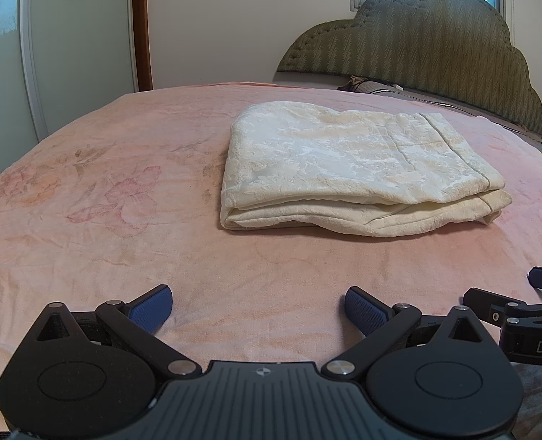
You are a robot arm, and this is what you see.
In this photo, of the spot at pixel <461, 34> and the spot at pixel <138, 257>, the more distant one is the spot at pixel <461, 34>.
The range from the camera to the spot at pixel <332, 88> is 140.4 cm.
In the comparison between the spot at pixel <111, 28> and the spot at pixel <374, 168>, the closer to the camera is the spot at pixel <374, 168>.
